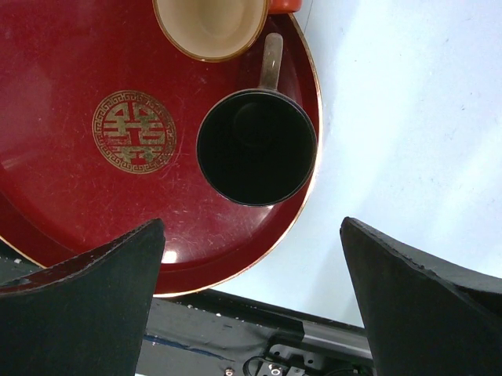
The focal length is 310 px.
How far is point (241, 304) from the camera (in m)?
0.328
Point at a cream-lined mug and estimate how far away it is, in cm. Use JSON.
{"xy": [209, 27], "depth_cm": 18.4}
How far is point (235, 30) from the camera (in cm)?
18.3
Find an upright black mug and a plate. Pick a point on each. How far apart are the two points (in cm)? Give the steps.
Upright black mug: at (256, 147), depth ≈ 24.1 cm
Plate: at (70, 180), depth ≈ 27.0 cm
Offset in the image plane ≈ 16.5 cm
Depth offset = 27.0 - 24.1 = 2.9 cm
Distance = sqrt(offset in the image plane^2 + depth offset^2) = sqrt(16.5^2 + 2.9^2) = 16.8 cm
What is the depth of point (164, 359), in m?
0.350
